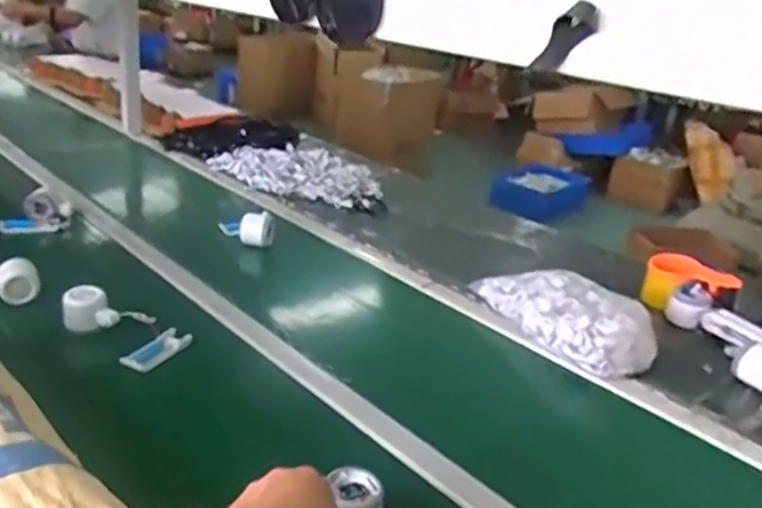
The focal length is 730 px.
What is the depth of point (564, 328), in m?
1.058
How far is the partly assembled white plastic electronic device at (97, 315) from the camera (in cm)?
105.1
